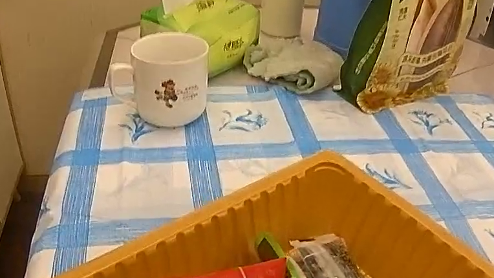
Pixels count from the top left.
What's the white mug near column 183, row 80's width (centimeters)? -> roughly 10.5 centimeters
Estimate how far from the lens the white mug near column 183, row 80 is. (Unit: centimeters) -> roughly 47.9 centimeters
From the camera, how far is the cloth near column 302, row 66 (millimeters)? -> roughly 577 millimeters
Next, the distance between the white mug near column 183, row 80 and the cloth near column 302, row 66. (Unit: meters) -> roughly 0.173 meters
